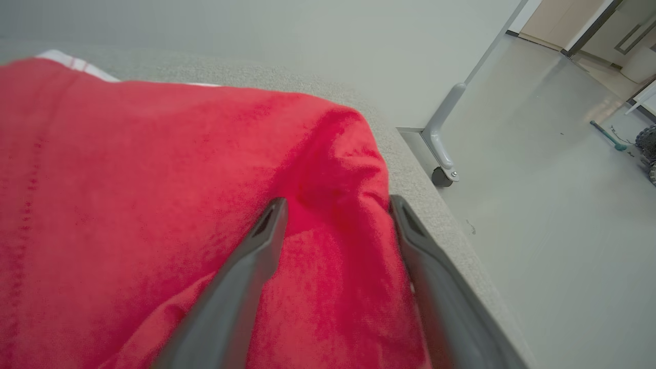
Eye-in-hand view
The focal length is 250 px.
**Question:** Would you say pixel column 432, row 69 lies more than 80 cm from where the camera is?
**Answer:** no

**Question:** Give the depth of pixel column 290, row 20 relative to the camera. (in cm) Leave out the unit.
**Answer:** 44.5

**Question:** Does pixel column 380, row 42 lie farther from the camera than pixel column 187, row 38?
**Answer:** yes

**Question:** What's the as-the-crow-flies distance from pixel column 62, row 33 to pixel column 380, row 42? (in cm) Leave out the unit.
**Answer:** 54.6

**Question:** What's the depth of pixel column 62, row 33 in this frame? (in cm) Leave out the unit.
**Answer:** 36.2

